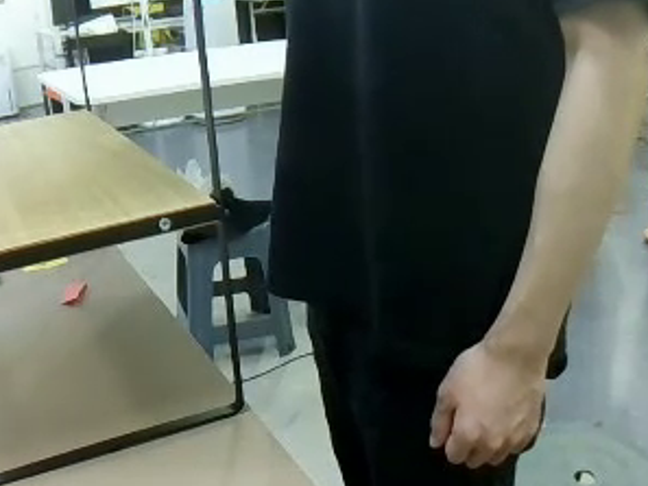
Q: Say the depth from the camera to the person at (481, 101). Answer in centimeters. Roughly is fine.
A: 56 cm
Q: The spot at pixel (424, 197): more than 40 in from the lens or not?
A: no
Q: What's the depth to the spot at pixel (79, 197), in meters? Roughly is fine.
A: 0.54 m
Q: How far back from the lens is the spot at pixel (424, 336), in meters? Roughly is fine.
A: 0.65 m
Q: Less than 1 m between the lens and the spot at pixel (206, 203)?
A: yes
